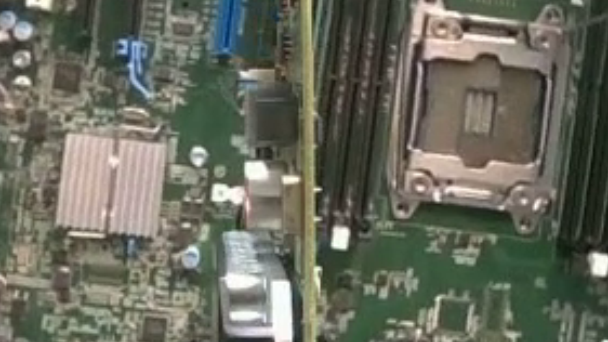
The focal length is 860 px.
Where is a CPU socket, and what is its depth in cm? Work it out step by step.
Position in the image: (485, 81)
Opposite edges: (467, 206), (490, 17)
Size in the image = √((490 - 467)² + (206 - 17)²) = 190 px
Physical size ≈ 8.4 cm
Depth = focal length · physical size / size in the image = 860 · 8.4 / 190 = 38.0 cm
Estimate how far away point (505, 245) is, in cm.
38.2
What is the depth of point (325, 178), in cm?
37.5
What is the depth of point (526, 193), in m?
0.376
